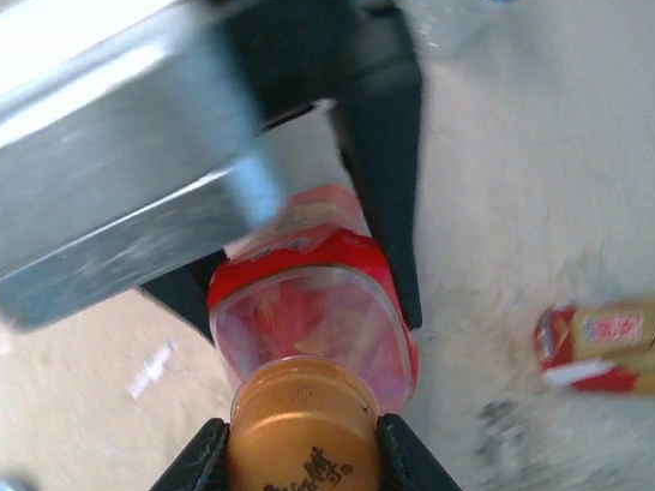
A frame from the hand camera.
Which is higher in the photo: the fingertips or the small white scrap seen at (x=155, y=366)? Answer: The small white scrap seen at (x=155, y=366).
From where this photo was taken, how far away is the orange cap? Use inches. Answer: Approx. 3.3 inches.
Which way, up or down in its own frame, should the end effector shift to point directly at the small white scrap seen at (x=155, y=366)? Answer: Down.
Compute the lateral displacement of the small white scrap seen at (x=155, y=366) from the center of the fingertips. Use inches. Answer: Left: 3.3 inches.
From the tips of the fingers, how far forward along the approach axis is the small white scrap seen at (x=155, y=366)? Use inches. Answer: Approx. 5.6 inches.
